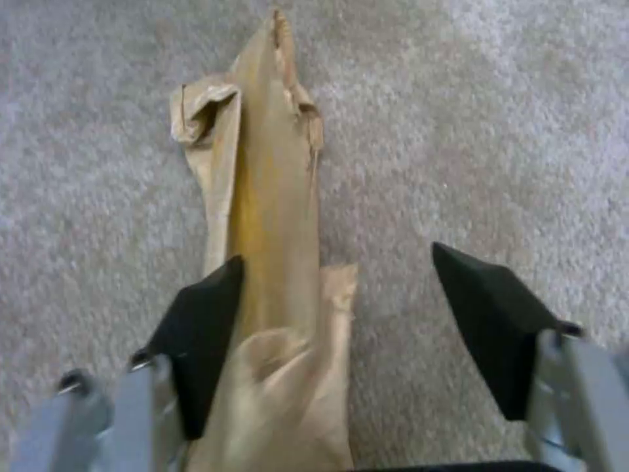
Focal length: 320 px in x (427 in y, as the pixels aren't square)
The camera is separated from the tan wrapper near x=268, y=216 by 0.159 m.
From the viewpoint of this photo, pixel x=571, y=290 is 0.143 m away.
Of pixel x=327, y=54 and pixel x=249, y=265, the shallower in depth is pixel x=249, y=265.
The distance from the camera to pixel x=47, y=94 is 0.168 m.
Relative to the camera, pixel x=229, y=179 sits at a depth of 0.157 m.
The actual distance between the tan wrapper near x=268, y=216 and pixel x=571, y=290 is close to 0.140 m.
